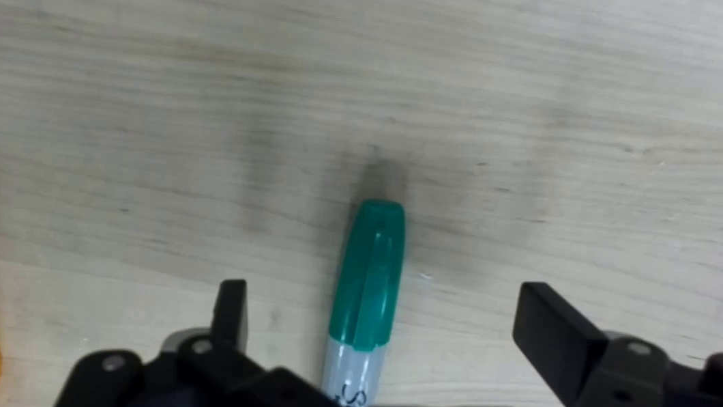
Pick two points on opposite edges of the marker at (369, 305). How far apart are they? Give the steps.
Physical span ≈ 2.1 cm
Endpoints: (332, 298), (395, 310)
Span in pixels = √((395 − 332)² + (310 − 298)²) = 64 px
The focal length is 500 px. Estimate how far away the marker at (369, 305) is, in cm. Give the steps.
Distance = focal length × physical span ÷ span in pixels = 500 × 2.1 ÷ 64 = 16.4 cm
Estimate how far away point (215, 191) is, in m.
0.17
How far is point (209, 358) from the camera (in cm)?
11.0
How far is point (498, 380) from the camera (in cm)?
19.9
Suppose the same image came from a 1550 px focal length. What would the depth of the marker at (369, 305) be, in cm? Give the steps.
Distance = focal length × physical span ÷ span in pixels = 1550 × 2.1 ÷ 64 = 50.9 cm
